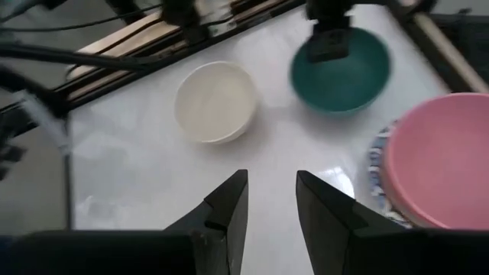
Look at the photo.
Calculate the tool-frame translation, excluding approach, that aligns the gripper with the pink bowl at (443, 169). It's 0.225 meters right and 0.083 meters down in the gripper's frame.
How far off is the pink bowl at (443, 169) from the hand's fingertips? I'd put it at 0.292 meters.
